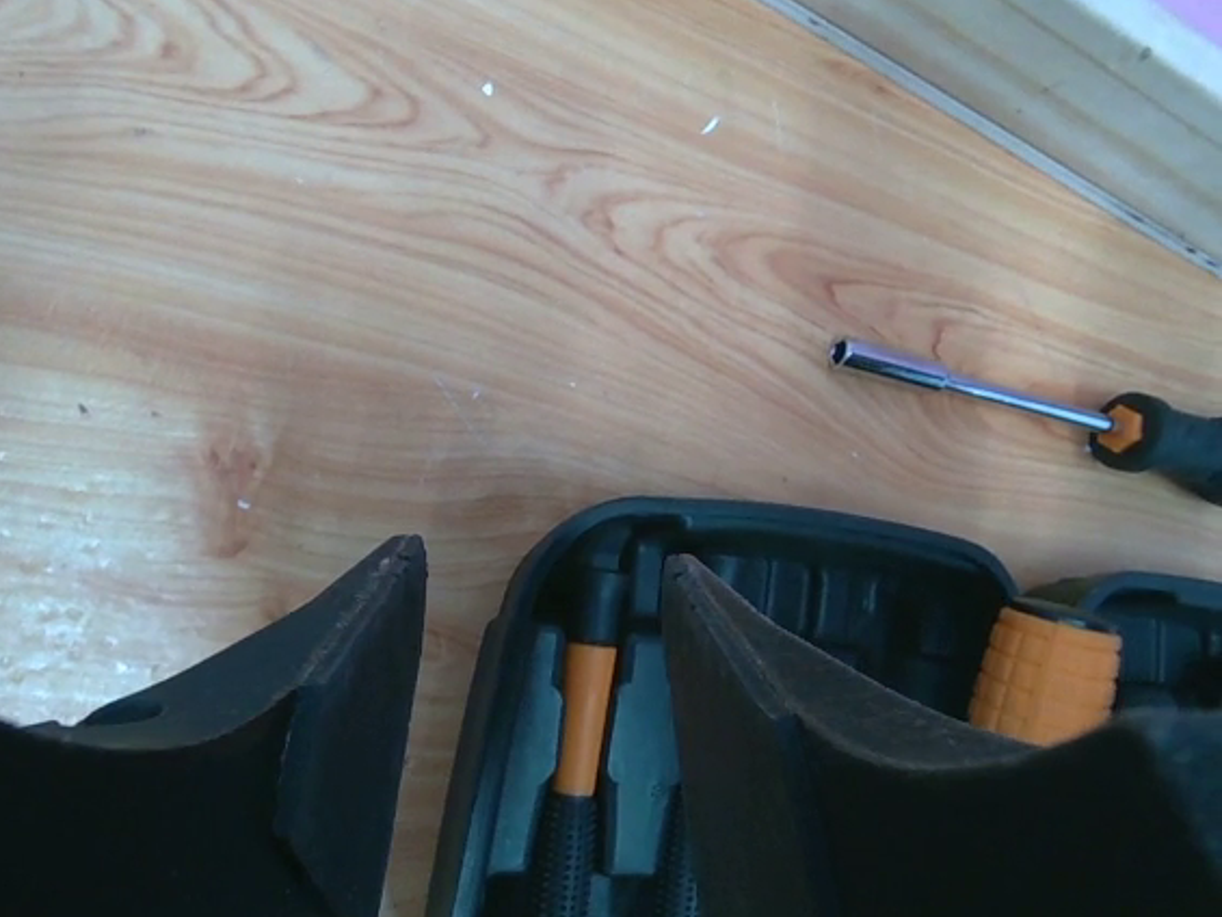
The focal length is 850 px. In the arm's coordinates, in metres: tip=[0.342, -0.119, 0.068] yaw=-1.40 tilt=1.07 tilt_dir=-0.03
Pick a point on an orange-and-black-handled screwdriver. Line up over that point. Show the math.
Orange-and-black-handled screwdriver: pixel (1140, 433)
Where the gripper would land: (464, 575)
Error right in the image: about 0.204 m
Error up in the image: about 0.048 m
Image right, in the arm's axes = (cos(yaw), sin(yaw)) = (cos(-1.40), sin(-1.40)) = (0.170, -0.985)
Image up, in the arm's axes = (-sin(yaw), cos(yaw)) = (0.985, 0.170)
Move = error right * image right + error up * image up = 0.204 * (0.170, -0.985) + 0.048 * (0.985, 0.170) = (0.082, -0.193) m
New position = tip + move = (0.342, -0.119) + (0.082, -0.193) = (0.424, -0.312) m
Length of the move = sqrt(0.082^2 + (-0.193)^2) = 0.210 m
Lined up before the move (within 0.02 m)? 0.210 >= 0.02, so no
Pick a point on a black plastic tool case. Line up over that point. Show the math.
Black plastic tool case: pixel (900, 602)
Where the gripper would land: (464, 575)
Error right in the image: about 0.118 m
Error up in the image: about -0.004 m
Image right, in the arm's axes = (cos(yaw), sin(yaw)) = (cos(-1.40), sin(-1.40)) = (0.170, -0.985)
Image up, in the arm's axes = (-sin(yaw), cos(yaw)) = (0.985, 0.170)
Move = error right * image right + error up * image up = 0.118 * (0.170, -0.985) + (-0.004) * (0.985, 0.170) = (0.016, -0.117) m
New position = tip + move = (0.342, -0.119) + (0.016, -0.117) = (0.358, -0.236) m
Length of the move = sqrt(0.016^2 + (-0.117)^2) = 0.118 m
Lined up before the move (within 0.02 m)? 0.118 >= 0.02, so no
